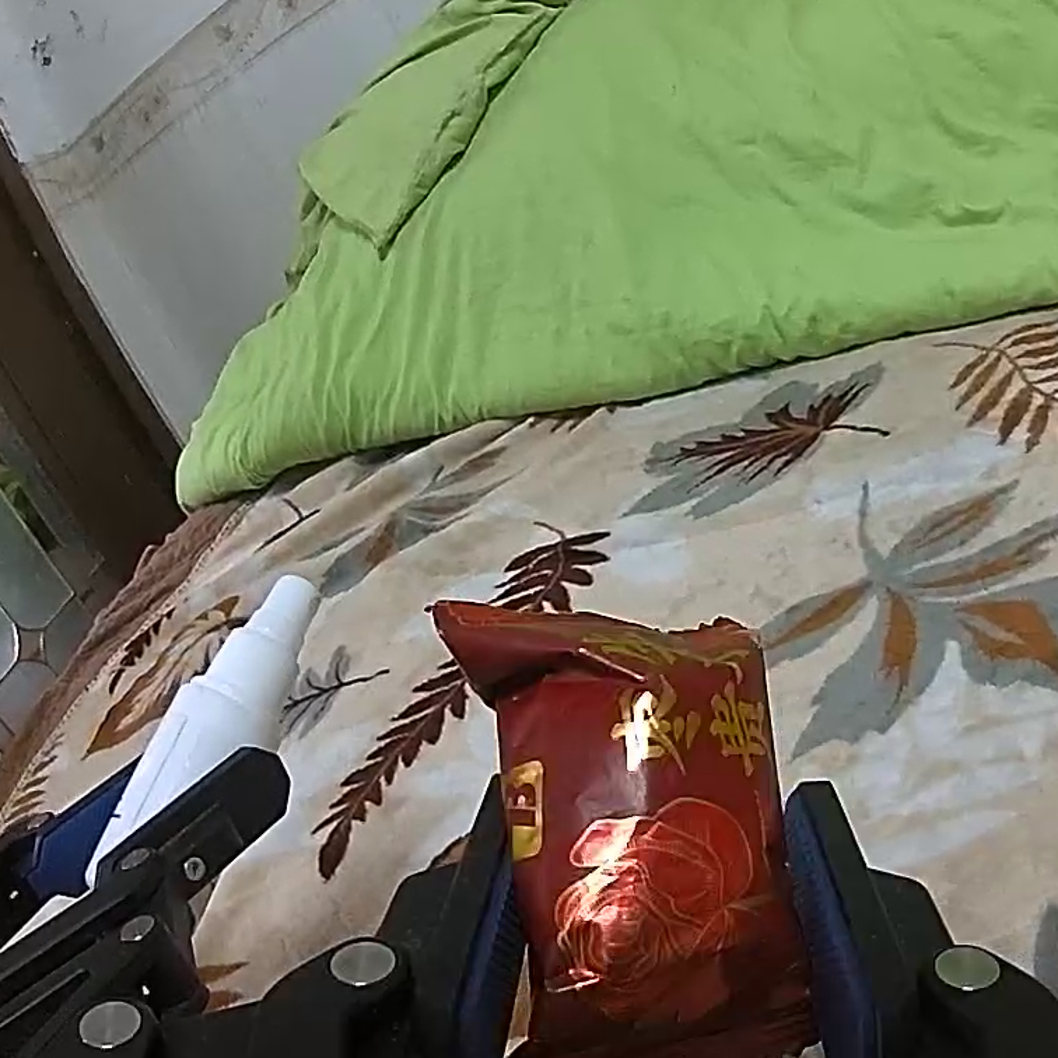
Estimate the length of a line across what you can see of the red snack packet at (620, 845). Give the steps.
Actual size ~ 3.2 cm
Endpoints: (514, 859), (779, 826)
Apparent size = sqrt((779 - 514)**2 + (859 - 826)**2) = 267 px
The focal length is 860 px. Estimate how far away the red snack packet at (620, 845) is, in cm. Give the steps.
Distance = focal length * actual size / apparent size = 860 * 3.2 / 267 = 10.3 cm
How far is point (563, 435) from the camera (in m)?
0.608
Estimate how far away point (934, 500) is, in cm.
37.5
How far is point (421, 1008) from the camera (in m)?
0.071
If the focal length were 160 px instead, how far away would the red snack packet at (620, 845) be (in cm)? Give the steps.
Distance = focal length * actual size / apparent size = 160 * 3.2 / 267 = 1.9 cm
